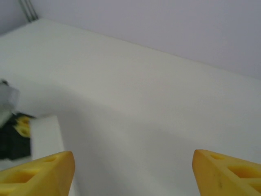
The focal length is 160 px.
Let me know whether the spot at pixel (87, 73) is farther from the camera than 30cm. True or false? true
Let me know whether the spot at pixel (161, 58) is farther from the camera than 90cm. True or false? false
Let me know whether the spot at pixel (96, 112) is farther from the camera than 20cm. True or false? true
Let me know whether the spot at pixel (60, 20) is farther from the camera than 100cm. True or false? false
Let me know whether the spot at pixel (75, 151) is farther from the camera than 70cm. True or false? false
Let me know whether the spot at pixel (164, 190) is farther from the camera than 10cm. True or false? true
